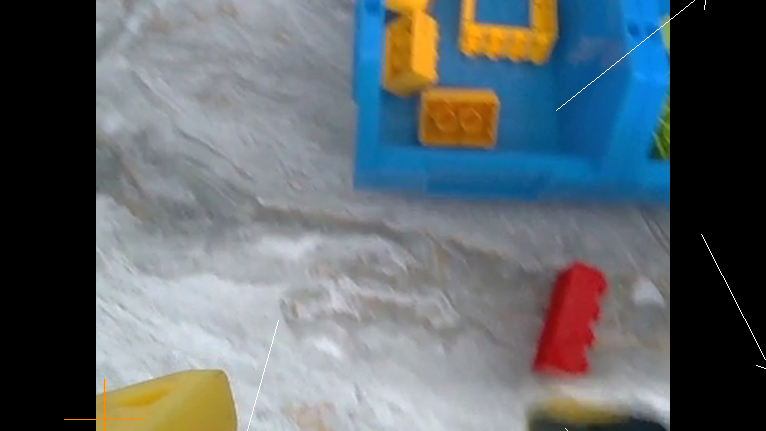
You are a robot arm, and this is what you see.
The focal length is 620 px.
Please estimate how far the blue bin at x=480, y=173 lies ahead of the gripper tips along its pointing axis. 24.6cm
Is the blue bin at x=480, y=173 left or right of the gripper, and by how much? right: 1.0cm
